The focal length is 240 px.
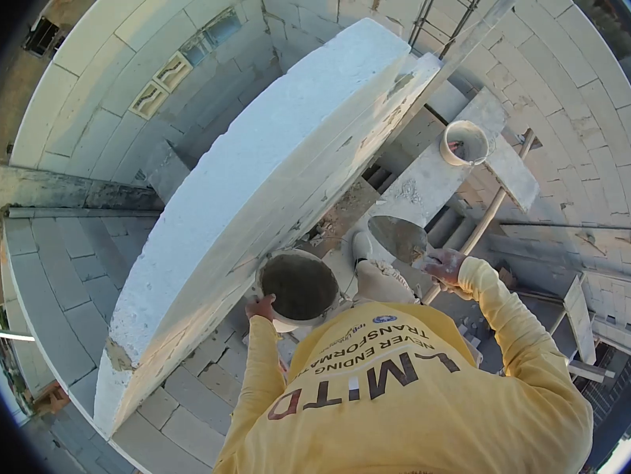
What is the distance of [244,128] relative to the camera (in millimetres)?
226

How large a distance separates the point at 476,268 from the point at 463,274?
27 mm

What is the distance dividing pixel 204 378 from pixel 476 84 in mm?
2517

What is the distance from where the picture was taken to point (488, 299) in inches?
12.88

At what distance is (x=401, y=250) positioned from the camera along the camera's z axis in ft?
1.78

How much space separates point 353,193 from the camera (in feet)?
10.11

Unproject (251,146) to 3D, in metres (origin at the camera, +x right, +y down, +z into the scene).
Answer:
(-0.065, -0.090, 0.227)

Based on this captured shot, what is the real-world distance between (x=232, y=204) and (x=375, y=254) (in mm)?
1124

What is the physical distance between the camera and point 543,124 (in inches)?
37.05

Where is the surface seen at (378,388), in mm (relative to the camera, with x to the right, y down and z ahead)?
(61, 154, 206)

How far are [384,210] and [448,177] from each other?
1.418 feet

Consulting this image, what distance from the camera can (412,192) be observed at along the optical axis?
1.26 m

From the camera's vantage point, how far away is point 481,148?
1.05 metres

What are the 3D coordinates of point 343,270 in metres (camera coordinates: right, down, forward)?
(0.147, 0.178, 1.281)

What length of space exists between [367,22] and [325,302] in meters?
0.79

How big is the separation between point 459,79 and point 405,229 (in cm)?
160.1

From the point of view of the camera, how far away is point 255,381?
1.349ft

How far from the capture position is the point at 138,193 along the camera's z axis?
1445 millimetres
